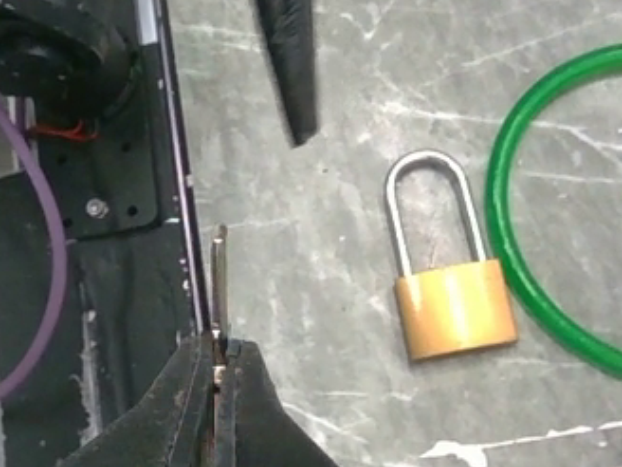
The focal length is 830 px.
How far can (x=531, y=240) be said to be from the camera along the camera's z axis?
46.0cm

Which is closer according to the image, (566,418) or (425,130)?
(566,418)

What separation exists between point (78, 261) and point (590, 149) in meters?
0.298

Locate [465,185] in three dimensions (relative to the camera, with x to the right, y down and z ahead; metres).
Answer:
(0.084, -0.026, 0.462)

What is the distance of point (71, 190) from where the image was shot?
481mm

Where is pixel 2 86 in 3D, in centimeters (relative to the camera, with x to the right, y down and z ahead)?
(-15.8, -7.5, 41.0)

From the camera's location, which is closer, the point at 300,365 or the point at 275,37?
the point at 275,37

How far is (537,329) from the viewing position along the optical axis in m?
0.448

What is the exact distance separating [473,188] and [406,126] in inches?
2.08

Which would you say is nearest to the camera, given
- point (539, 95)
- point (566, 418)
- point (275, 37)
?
point (275, 37)

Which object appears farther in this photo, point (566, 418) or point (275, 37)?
point (566, 418)

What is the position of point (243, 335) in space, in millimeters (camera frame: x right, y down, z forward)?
(-39, 57, 461)

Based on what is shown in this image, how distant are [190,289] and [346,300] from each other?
3.50 inches

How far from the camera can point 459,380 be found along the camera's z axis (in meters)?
0.445

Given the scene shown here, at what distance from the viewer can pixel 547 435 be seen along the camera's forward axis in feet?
1.426

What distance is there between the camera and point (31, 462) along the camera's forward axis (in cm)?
44.8

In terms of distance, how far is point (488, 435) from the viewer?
43.7 centimetres

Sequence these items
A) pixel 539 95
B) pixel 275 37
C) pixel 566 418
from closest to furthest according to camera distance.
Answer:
pixel 275 37 → pixel 566 418 → pixel 539 95

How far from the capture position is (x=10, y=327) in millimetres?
469

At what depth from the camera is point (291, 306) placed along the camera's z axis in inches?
18.21

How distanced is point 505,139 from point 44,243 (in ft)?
0.892

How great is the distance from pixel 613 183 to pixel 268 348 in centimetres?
21.0

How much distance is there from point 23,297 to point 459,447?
260 mm
